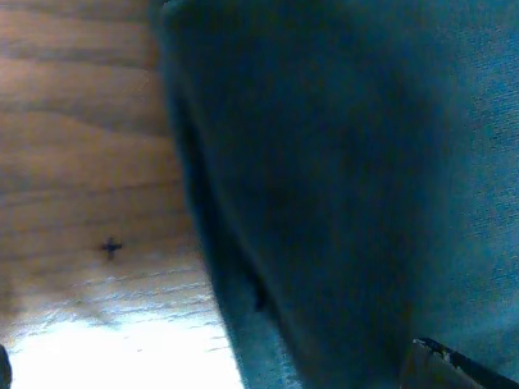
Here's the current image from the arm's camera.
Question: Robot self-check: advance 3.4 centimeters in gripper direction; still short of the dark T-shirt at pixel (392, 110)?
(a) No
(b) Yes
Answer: (b) Yes

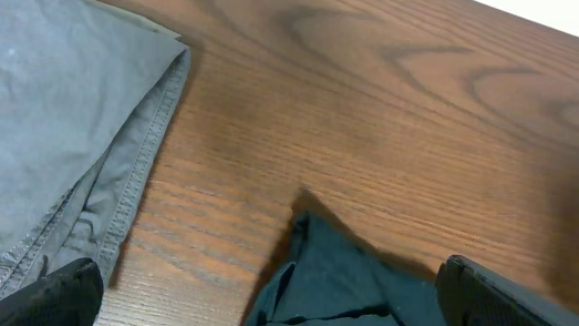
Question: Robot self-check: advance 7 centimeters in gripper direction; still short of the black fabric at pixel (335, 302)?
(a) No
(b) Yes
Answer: (b) Yes

